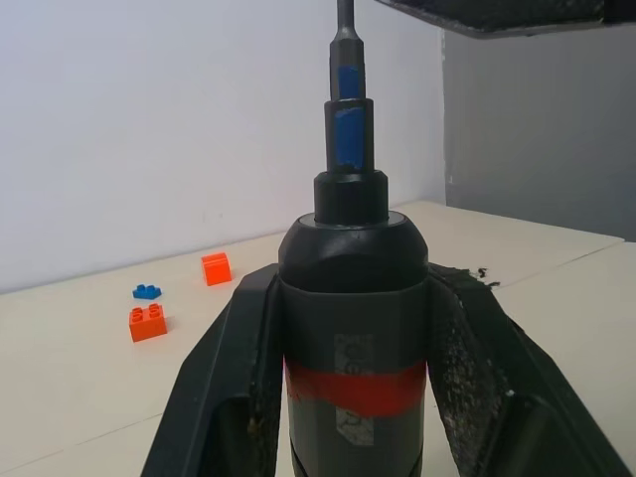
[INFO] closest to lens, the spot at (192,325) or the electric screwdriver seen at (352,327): the electric screwdriver seen at (352,327)
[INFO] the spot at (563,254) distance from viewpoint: 18in
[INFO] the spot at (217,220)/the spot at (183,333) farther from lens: the spot at (217,220)
